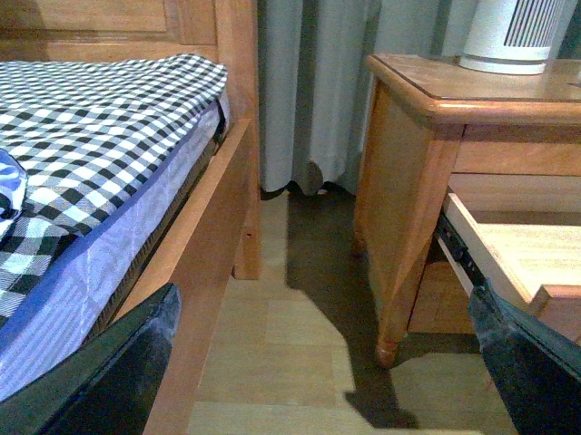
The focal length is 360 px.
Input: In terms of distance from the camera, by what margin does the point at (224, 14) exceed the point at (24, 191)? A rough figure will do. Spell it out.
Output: thirty-seven centimetres
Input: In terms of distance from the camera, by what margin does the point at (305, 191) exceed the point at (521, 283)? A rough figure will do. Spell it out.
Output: eighty-eight centimetres
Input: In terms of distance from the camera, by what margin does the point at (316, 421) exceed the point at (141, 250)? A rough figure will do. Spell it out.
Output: twenty-nine centimetres
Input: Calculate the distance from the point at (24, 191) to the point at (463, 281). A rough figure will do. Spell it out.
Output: forty centimetres
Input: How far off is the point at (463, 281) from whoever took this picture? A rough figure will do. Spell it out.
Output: forty centimetres
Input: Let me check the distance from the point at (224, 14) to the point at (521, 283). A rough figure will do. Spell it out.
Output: fifty-four centimetres
